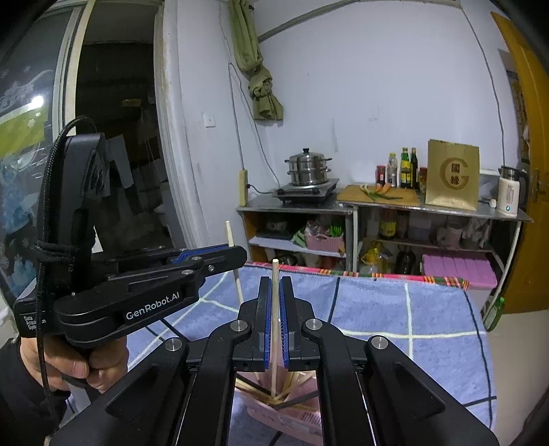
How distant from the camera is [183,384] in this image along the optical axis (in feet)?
0.179

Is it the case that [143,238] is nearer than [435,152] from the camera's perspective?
No

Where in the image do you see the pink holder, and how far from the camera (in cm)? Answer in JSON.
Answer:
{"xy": [275, 405], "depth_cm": 15.9}

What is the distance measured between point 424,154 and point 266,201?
3.715 ft

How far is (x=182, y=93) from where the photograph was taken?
92.1 centimetres

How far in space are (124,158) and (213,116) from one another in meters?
1.749

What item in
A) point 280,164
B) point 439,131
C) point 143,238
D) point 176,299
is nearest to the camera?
point 176,299

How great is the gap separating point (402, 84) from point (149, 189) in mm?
3391

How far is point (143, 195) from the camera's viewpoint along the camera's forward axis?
110.01 inches

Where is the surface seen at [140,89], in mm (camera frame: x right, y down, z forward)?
(-1866, -1992, 2048)

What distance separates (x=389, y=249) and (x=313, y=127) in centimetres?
103.9

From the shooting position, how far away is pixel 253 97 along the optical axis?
138.4 cm

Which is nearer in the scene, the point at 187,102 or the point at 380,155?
the point at 187,102

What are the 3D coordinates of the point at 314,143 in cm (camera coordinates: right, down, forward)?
(30.6, -64.4, 144.8)

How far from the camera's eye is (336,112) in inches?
49.97

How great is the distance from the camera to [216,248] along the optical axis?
16.4cm

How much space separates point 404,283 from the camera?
0.413 metres

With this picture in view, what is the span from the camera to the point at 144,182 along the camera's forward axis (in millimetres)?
2777
